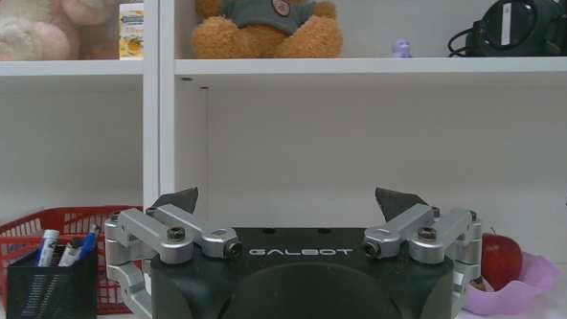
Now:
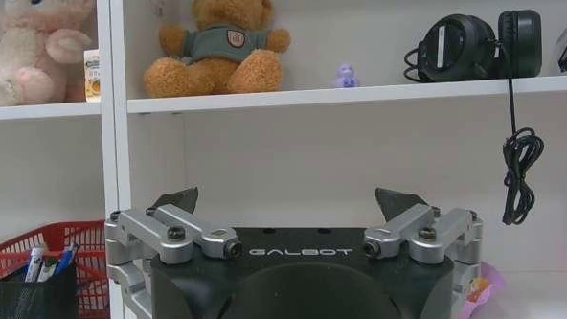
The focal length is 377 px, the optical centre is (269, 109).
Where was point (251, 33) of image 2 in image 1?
[294, 3]
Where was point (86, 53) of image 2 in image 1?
[122, 7]
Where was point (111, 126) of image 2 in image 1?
[154, 89]
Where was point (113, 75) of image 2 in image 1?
[160, 32]
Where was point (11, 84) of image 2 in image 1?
[31, 37]
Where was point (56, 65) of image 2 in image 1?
[71, 25]
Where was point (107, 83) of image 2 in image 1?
[152, 41]
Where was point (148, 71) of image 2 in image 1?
[199, 30]
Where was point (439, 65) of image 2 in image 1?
[503, 42]
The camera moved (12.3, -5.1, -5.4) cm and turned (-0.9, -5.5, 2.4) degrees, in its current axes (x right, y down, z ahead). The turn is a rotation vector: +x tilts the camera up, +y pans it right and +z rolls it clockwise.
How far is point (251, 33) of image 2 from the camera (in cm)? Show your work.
Match in image 1: (294, 3)
Lens distortion: small
With the camera's turn undone = (294, 3) rotated by (0.9, 5.5, -2.4) degrees = (326, -6)
Shift in x = 326 - 251 = 75 px
Pixels from centre = 326 - 269 = 57 px
Depth = (focal length × move right - pixels from centre × move ahead) / shift = (377 × 12.3 - 57 × (-5.4)) / 75 = (4637.1 - (-307.8)) / 75 = 4944.9 / 75 = 65.9 cm
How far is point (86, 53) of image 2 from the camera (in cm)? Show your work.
Match in image 1: (122, 7)
Lens distortion: small
With the camera's turn undone = (122, 7) rotated by (0.9, 5.5, -2.4) degrees = (158, 9)
Shift in x = 158 - 86 = 72 px
Pixels from centre = 158 - 269 = -111 px
Depth = (focal length × move right - pixels from centre × move ahead) / shift = (377 × 12.3 - (-111) × (-5.4)) / 72 = (4637.1 - 599.4) / 72 = 4037.7 / 72 = 56.1 cm
